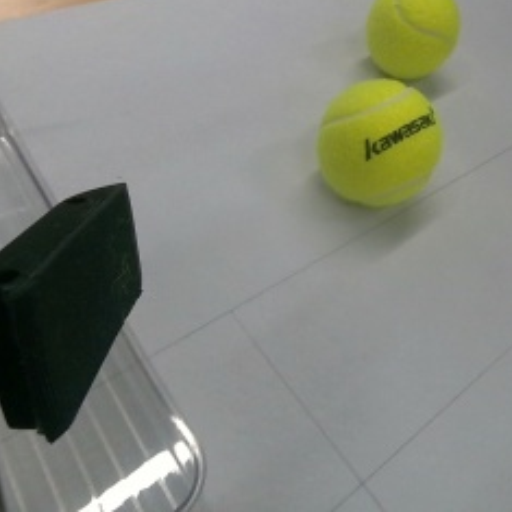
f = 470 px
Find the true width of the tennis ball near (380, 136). That'd be about 6.1 centimetres.
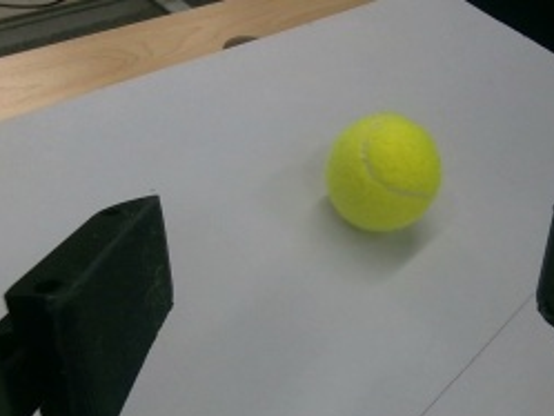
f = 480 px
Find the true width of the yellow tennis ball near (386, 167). That'd be about 6.1 centimetres.
